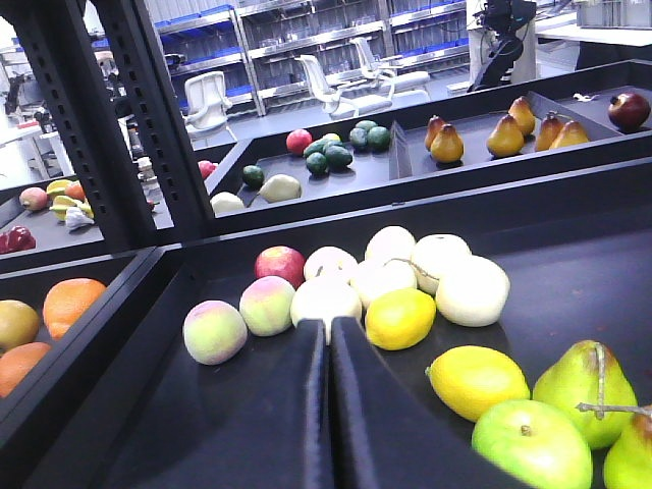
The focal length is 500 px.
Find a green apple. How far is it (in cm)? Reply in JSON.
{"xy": [526, 437], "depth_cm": 34.9}
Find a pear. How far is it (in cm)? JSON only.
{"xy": [505, 142], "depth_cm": 109.7}
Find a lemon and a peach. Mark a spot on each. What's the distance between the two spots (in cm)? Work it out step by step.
Lemon: at (472, 377), depth ≈ 43.7 cm
Peach: at (266, 301), depth ≈ 64.2 cm
Gap in the image plane ≈ 20.4 cm
Depth gap = 64.2 - 43.7 = 20.5 cm
Distance = sqrt(gap in the image plane^2 + depth gap^2) = sqrt(20.4^2 + 20.5^2) = 28.9 cm
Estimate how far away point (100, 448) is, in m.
0.523
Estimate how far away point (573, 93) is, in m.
1.480
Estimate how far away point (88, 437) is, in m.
0.526
